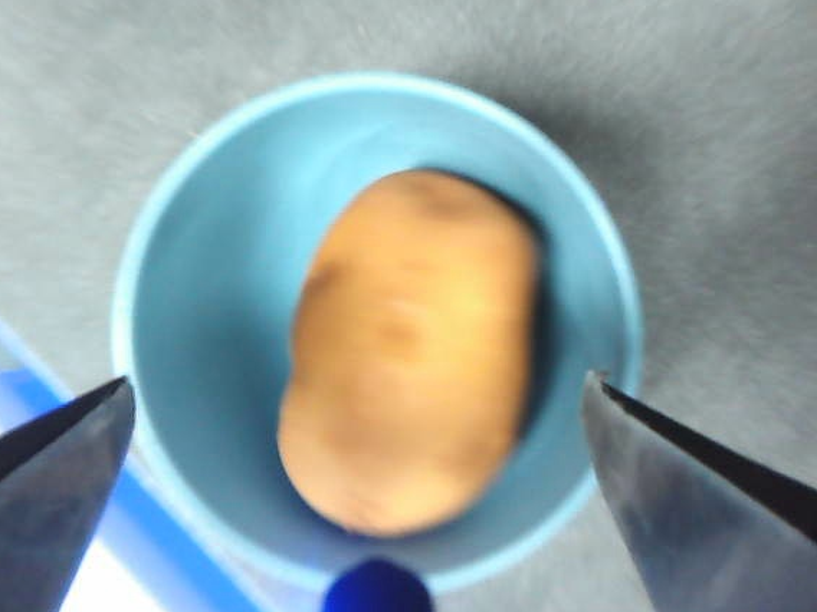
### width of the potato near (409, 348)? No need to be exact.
Roughly 6 cm

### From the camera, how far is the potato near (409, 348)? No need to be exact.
Roughly 15 cm

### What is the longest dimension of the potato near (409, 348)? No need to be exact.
Roughly 9 cm

